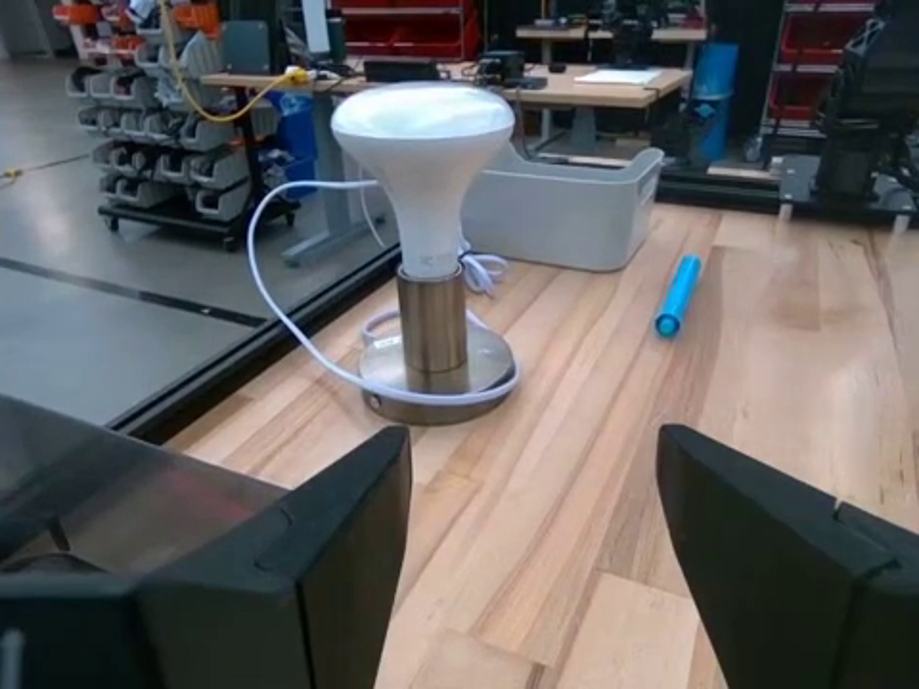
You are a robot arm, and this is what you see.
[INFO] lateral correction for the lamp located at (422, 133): left
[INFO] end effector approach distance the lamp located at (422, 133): 8.4 inches
